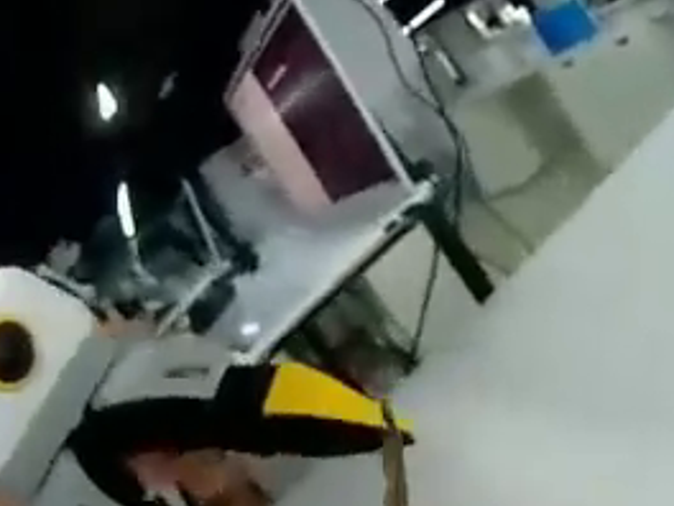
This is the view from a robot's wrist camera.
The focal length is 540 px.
lens-to-point (251, 98) distance = 71.2 cm
point (621, 310) to point (11, 328) depth separation = 20.3 cm
camera depth of point (225, 302) = 75.2 cm
point (611, 129) observed depth = 249.0 cm
point (580, 366) range from camera = 34.6 cm
